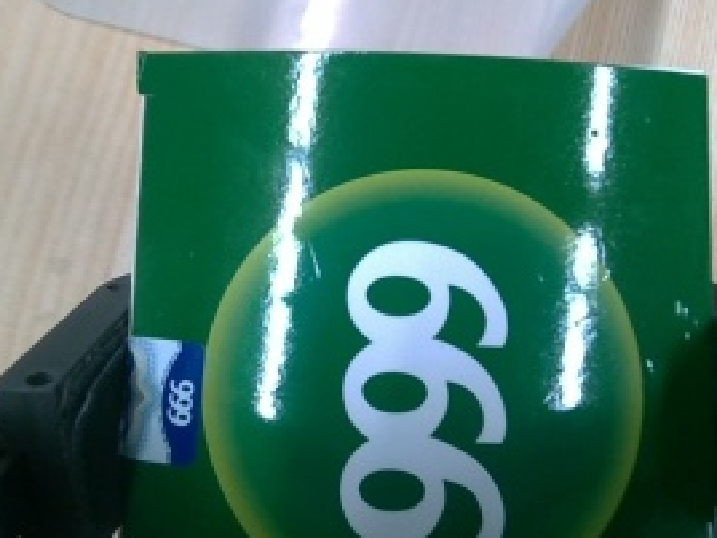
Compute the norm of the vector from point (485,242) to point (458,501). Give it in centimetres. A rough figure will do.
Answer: 3 centimetres
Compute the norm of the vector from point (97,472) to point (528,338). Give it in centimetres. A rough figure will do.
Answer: 6 centimetres
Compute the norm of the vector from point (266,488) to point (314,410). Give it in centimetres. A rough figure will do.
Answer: 1 centimetre
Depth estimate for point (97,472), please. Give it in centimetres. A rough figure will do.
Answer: 7 centimetres
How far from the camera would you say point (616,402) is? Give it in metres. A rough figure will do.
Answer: 0.07 metres
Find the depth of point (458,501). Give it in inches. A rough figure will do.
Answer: 3 inches
